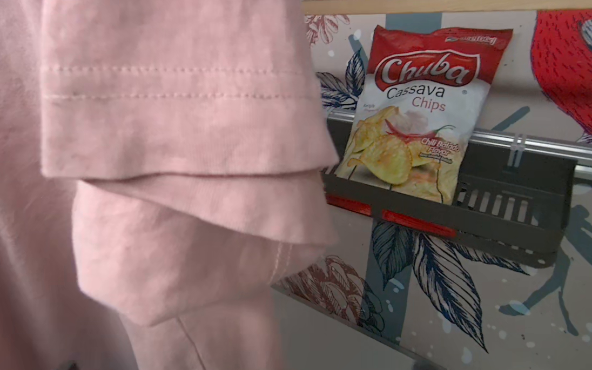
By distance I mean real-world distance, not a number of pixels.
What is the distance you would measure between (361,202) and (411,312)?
1.109 ft

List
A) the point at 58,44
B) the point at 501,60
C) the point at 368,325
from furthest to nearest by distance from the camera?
the point at 368,325, the point at 501,60, the point at 58,44

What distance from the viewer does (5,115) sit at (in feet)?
0.519

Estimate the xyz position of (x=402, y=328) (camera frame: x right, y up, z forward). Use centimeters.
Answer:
(20.7, -27.0, 79.2)

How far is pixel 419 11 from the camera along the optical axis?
0.290 meters

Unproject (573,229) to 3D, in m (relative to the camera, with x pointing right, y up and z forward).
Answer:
(0.393, -0.058, 0.597)

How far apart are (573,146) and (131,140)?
1.847ft

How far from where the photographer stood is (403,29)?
23.53 inches

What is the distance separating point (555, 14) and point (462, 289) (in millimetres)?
428

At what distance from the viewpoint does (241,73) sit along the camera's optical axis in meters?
0.104

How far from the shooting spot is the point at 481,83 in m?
0.517

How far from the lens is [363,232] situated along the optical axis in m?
0.774

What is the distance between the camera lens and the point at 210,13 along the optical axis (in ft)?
0.333

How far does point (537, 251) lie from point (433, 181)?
12.7 cm

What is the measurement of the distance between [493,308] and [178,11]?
0.741 metres

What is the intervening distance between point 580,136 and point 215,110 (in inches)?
23.54

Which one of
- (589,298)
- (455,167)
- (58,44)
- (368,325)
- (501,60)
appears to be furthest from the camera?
(368,325)

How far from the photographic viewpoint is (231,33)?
0.339ft

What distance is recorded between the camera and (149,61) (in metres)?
0.098

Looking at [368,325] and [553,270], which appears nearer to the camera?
[553,270]

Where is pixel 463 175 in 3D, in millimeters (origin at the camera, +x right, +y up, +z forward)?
(236, 15, 570)

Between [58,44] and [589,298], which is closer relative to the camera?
[58,44]

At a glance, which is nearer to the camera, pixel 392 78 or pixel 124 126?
pixel 124 126
